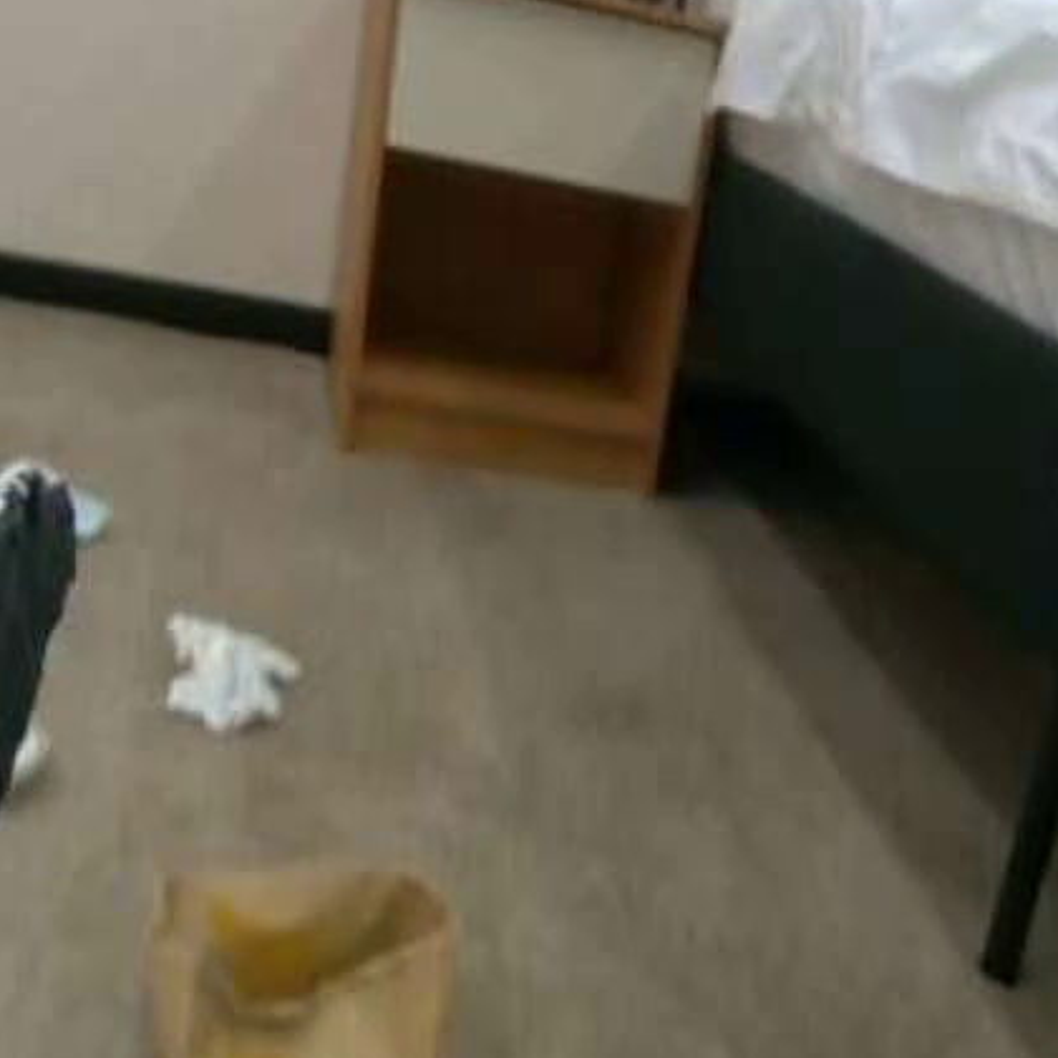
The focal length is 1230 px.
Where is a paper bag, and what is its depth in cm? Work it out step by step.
Location: (303, 1006)
Endpoints: (150, 1022), (447, 1013)
Apparent size = √((447 − 150)² + (1022 − 1013)²) = 297 px
Real size ≈ 15.8 cm
Distance from the camera = focal length × real size ÷ apparent size = 1230 × 15.8 ÷ 297 = 65.4 cm
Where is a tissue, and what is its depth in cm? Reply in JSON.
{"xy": [233, 666], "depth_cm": 97.9}
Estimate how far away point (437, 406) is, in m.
1.482
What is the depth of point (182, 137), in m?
1.643
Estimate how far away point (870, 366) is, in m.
1.107
